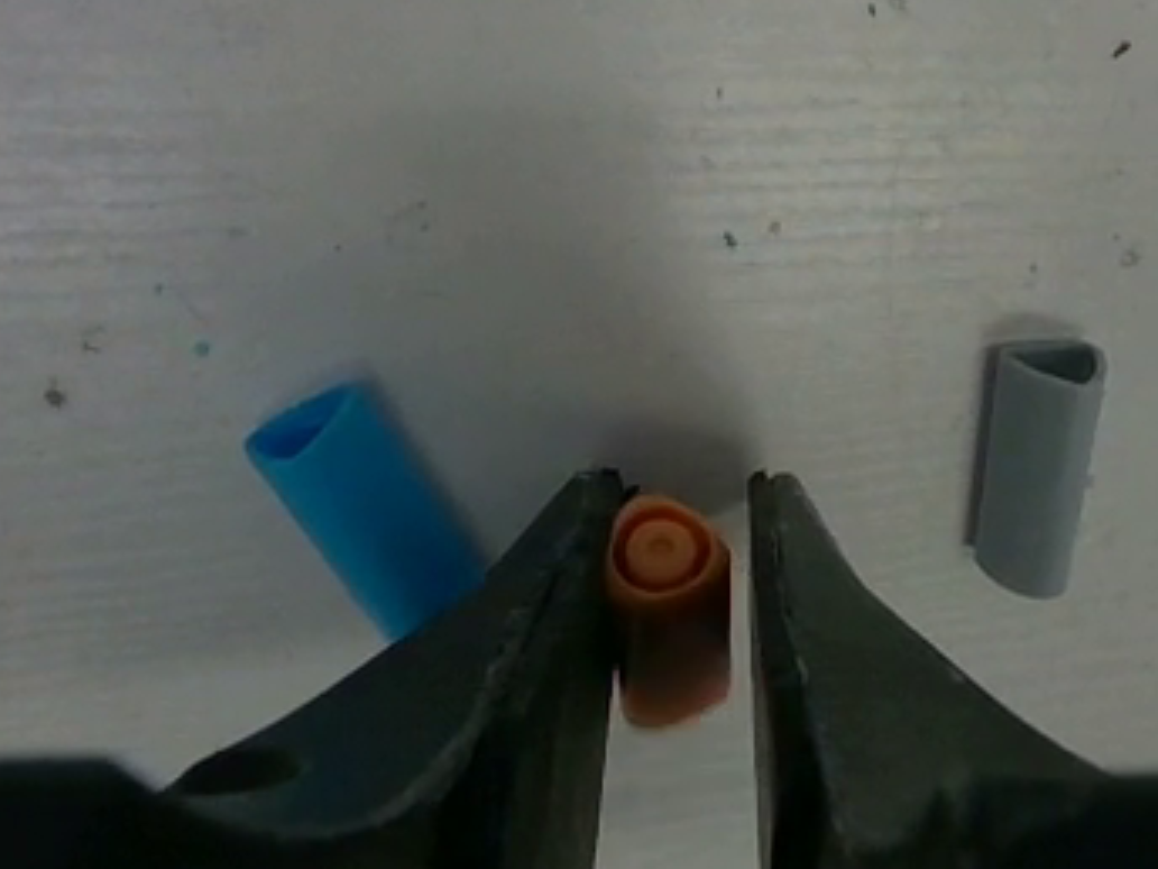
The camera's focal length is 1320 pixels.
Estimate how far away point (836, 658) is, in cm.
9.1
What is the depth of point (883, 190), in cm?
14.6
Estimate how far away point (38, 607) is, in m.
0.141
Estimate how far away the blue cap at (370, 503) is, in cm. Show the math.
Physical size ~ 1.4 cm
Endpoints: (313, 544), (423, 467)
Apparent size = sqrt((423 - 313)**2 + (544 - 467)**2) = 134 px
Distance = focal length * physical size / apparent size = 1320 * 1.4 / 134 = 13.8 cm
